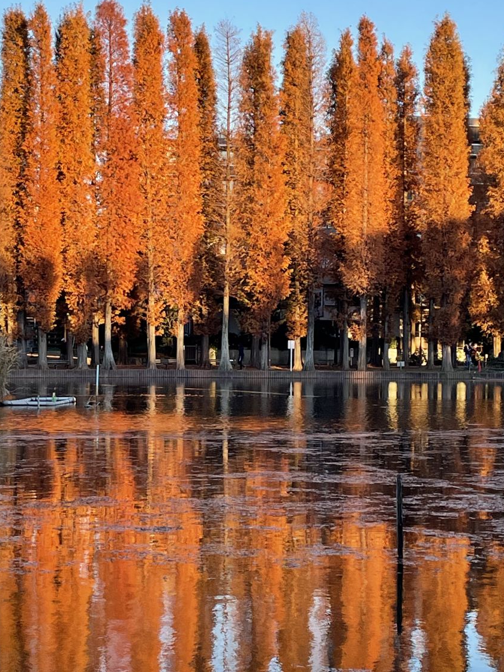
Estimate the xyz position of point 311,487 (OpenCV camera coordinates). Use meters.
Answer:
(0.83, 2.13, 16.93)

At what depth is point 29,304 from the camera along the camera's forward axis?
5545 centimetres

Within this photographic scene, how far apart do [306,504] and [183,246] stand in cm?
4191

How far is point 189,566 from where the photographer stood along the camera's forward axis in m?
11.4

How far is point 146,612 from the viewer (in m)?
9.69

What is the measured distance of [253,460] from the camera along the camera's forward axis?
2012 cm

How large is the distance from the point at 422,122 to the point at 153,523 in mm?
49097

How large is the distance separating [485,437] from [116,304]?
1277 inches

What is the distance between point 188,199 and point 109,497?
42.5 metres

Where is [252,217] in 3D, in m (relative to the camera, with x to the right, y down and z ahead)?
(0.04, -5.66, 57.56)

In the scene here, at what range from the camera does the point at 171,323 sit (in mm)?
59786

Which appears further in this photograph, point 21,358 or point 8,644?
point 21,358

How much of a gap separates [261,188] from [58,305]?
38.0 ft

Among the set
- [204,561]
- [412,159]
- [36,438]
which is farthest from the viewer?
[412,159]

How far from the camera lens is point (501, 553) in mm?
12270

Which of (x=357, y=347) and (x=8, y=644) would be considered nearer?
(x=8, y=644)

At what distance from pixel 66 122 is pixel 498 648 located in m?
50.0

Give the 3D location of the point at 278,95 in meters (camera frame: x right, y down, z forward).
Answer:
(1.30, -11.68, 58.69)

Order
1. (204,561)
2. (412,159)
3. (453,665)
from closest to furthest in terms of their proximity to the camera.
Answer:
(453,665), (204,561), (412,159)

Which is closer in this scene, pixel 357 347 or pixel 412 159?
pixel 412 159

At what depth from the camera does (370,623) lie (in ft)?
30.8

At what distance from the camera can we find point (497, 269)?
192ft

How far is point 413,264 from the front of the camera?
6209cm
